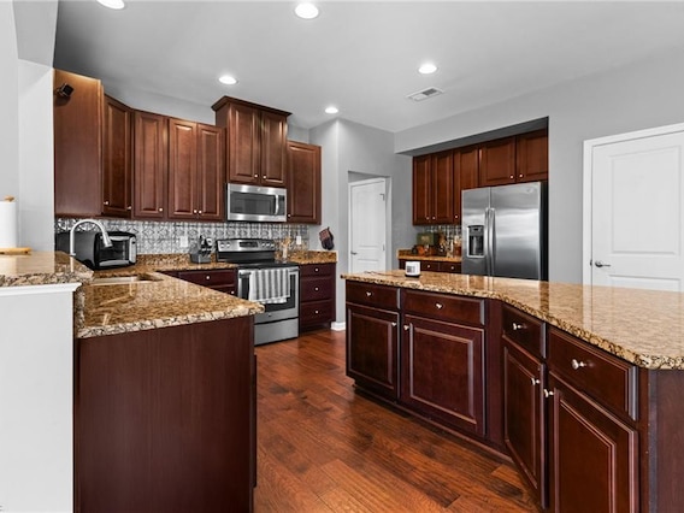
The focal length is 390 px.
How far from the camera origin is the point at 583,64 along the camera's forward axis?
326 cm

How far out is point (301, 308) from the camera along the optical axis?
4.51m

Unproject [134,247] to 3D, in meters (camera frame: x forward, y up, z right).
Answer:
(3.58, 0.08, -1.90)

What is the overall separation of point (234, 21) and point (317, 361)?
2728 mm

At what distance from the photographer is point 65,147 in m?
2.89

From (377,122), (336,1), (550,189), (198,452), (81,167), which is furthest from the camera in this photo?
(377,122)

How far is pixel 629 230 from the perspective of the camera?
327cm

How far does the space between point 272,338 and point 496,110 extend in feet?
11.3

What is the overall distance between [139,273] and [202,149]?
5.34 ft

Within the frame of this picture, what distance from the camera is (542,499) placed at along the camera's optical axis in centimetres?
143

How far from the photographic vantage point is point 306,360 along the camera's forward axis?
3.56 m

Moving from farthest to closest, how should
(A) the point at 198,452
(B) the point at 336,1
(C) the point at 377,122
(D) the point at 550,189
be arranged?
(C) the point at 377,122 > (D) the point at 550,189 > (B) the point at 336,1 > (A) the point at 198,452

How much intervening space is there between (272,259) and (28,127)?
255 cm

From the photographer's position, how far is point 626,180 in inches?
129

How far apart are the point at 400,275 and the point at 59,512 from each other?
7.03 ft

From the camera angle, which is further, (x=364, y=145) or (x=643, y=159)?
(x=364, y=145)

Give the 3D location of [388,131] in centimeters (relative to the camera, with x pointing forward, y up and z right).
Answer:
(526, 168, 63)

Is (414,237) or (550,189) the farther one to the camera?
(414,237)

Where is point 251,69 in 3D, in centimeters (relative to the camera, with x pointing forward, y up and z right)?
(336, 161, -78)

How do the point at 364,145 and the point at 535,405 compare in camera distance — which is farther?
the point at 364,145

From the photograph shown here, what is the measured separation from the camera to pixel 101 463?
44.3 inches

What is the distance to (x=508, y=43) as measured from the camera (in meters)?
2.91

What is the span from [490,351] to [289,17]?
239 cm
